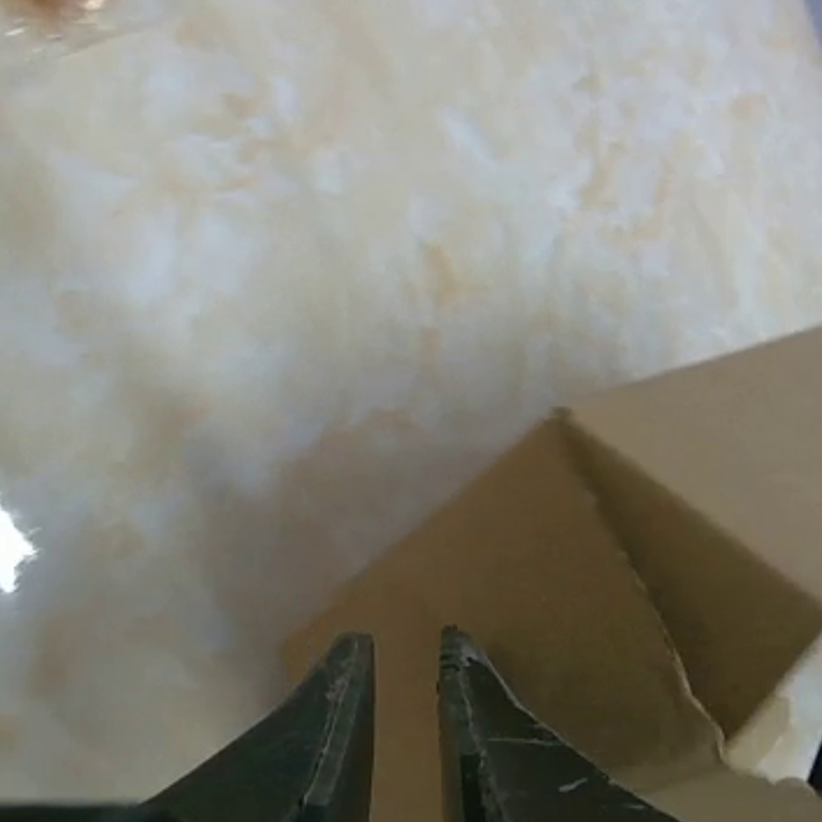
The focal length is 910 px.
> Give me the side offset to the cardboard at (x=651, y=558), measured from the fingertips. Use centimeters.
right by 3.5 centimeters
